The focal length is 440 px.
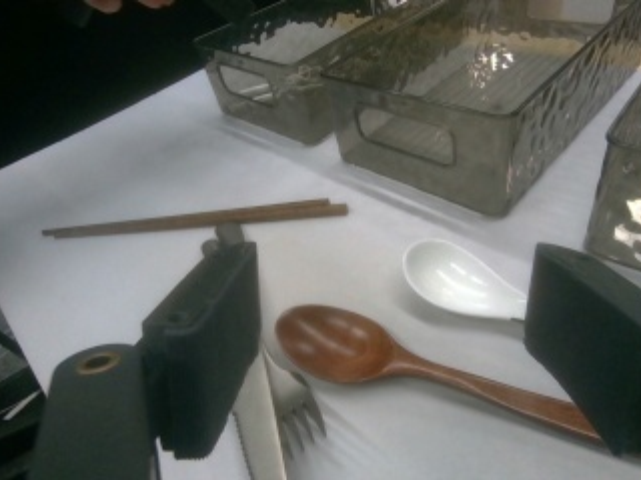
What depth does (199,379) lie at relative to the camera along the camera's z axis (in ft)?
0.228

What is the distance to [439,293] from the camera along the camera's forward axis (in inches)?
9.26

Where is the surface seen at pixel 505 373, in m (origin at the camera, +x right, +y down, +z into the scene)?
(0.091, 0.065, 0.206)

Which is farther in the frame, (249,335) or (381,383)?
(381,383)

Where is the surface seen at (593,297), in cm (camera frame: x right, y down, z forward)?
(5.0, 1.0, 7.5)

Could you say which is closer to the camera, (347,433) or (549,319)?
(549,319)

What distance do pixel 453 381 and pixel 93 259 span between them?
0.931 ft

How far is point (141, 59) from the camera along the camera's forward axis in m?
0.730

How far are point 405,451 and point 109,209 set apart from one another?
324 mm

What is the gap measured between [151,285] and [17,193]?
0.243 metres

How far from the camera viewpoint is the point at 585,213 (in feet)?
0.877

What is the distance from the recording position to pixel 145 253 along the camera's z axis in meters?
0.339

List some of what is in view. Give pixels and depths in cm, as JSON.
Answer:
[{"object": "brown wooden spoon", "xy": [351, 347], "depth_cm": 21.7}, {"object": "white spoon", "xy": [455, 279], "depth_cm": 23.9}]

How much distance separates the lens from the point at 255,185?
0.373 metres

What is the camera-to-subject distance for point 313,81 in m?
0.361

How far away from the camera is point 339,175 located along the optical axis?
0.356 m

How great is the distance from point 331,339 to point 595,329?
15.7cm

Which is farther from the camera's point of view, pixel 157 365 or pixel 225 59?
pixel 225 59
